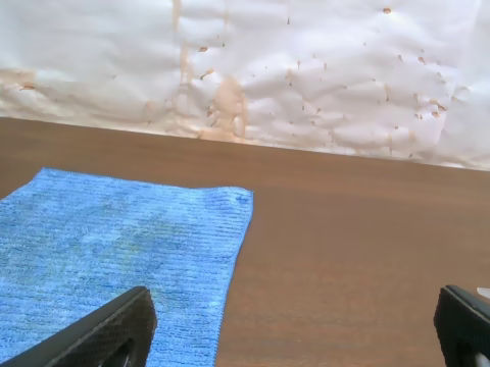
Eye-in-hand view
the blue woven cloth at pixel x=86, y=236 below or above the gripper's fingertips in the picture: above
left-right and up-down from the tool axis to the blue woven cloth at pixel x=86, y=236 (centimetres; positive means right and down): [-22.9, 13.2]
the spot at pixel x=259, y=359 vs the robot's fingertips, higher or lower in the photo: lower
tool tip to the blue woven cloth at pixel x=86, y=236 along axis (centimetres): 20.5
